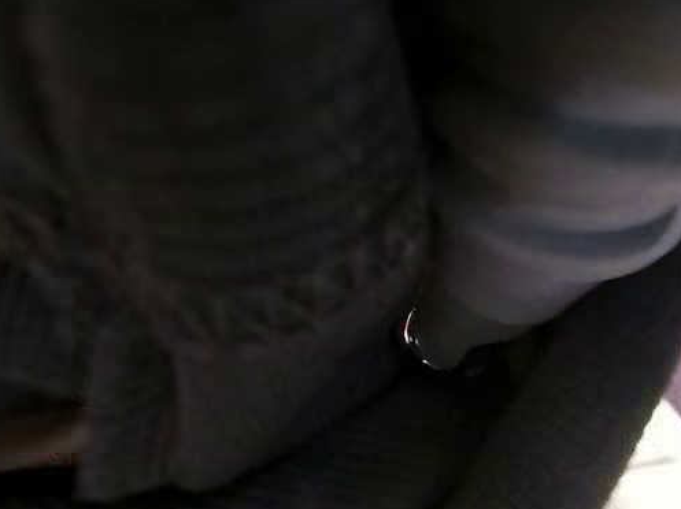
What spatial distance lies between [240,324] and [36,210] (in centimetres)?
2.9

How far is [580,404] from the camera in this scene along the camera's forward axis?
7.3 cm

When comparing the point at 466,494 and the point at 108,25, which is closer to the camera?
the point at 108,25

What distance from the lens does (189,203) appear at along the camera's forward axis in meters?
0.06

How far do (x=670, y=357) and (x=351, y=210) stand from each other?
0.06 metres

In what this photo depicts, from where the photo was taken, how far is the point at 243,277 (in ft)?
0.21

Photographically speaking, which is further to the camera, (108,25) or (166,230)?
(166,230)

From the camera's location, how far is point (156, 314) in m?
0.06

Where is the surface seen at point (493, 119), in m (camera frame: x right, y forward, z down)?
(0.021, 0.061, -0.018)

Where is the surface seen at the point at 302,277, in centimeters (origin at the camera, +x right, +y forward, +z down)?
(-0.6, 6.7, 0.4)

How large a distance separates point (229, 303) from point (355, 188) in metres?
0.03

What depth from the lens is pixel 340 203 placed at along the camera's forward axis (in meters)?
0.07

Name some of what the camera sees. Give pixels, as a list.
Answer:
- lighter striped sleeve (580, 160)

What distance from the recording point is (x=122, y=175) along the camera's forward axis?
0.04m

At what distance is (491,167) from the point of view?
65 millimetres

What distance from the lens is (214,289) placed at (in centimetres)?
6.3

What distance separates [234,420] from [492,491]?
4.4 centimetres
